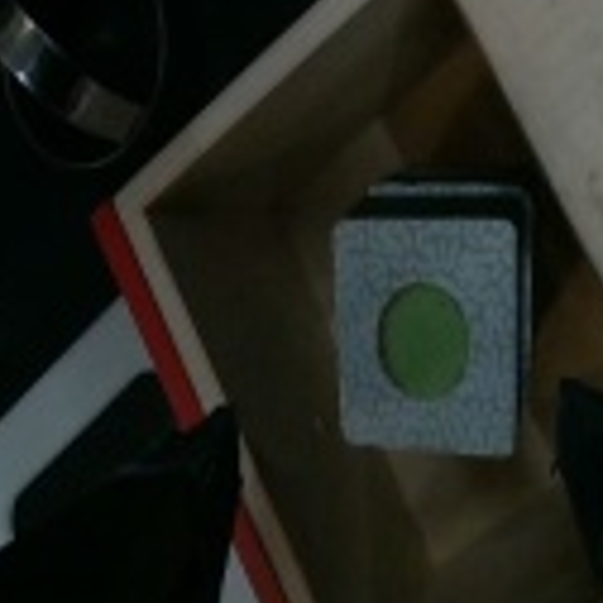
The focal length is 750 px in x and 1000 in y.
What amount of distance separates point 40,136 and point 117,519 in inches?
8.24

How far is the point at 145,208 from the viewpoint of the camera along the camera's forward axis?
0.18m

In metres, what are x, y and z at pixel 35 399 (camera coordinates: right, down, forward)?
(-0.100, 0.028, 0.291)

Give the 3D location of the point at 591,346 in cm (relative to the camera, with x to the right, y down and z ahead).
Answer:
(9.3, 1.1, 23.2)

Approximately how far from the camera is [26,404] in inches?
11.49

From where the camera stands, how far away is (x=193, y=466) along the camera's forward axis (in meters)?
0.12

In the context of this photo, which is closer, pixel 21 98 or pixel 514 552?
pixel 514 552

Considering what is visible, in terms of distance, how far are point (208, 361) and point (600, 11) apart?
104 millimetres

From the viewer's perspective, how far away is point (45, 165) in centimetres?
28.6

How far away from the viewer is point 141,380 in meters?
0.28

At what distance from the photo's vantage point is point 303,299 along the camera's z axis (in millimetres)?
252

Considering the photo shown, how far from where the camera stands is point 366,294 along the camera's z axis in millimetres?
164

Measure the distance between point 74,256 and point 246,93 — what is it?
0.13 metres

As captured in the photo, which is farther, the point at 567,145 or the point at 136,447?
the point at 136,447

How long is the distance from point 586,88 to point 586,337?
4.40 inches

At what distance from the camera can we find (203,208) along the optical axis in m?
0.21

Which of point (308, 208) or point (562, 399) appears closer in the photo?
point (562, 399)

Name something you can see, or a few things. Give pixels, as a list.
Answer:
- metal cutter (64, 35)
